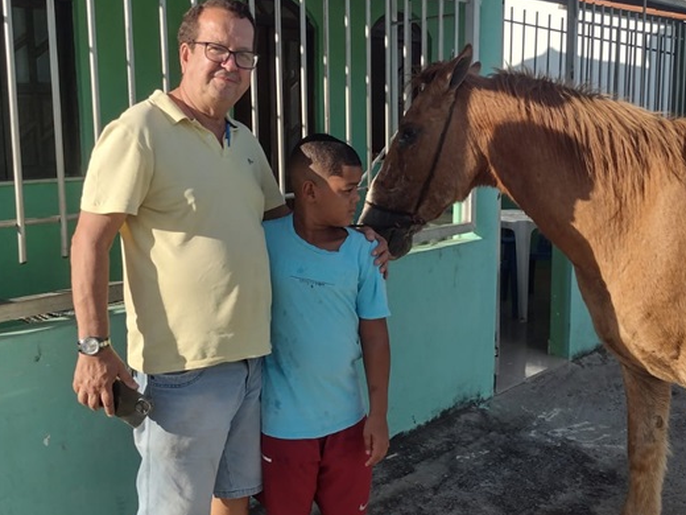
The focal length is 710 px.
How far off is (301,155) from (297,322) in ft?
1.55

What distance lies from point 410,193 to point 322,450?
1037mm

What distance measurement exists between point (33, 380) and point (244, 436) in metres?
0.85

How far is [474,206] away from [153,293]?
9.10 ft

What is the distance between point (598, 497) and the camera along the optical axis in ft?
10.9

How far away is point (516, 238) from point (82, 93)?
12.3 feet

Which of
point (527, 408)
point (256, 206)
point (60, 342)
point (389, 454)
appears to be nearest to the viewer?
point (256, 206)

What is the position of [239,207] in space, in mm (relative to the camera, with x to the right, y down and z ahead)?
(-273, -130, 1864)

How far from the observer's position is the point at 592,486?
3.41m

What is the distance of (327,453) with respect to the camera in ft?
6.59

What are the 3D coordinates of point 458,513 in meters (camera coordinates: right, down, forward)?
(0.51, 1.12, 3.14)

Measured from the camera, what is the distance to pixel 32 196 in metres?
4.20

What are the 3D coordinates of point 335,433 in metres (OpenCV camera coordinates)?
(-0.02, 0.50, 2.01)

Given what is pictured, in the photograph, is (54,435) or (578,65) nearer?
(54,435)

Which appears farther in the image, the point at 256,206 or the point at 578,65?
the point at 578,65

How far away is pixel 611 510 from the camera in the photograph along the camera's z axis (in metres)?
3.19

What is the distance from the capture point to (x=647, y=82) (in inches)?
238

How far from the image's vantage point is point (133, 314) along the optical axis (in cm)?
184

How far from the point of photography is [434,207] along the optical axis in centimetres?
262

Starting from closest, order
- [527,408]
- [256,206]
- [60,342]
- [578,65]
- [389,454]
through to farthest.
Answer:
[256,206] → [60,342] → [389,454] → [527,408] → [578,65]

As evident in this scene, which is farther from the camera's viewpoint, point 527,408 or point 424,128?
point 527,408

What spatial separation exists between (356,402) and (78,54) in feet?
10.3

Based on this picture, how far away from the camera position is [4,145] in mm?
4143
